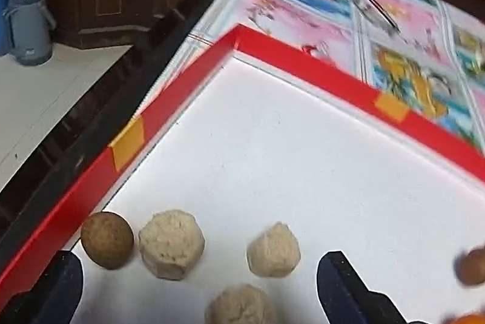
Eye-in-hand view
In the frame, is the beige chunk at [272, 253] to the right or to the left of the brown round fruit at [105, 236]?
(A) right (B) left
A

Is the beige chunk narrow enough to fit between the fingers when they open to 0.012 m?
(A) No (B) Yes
A

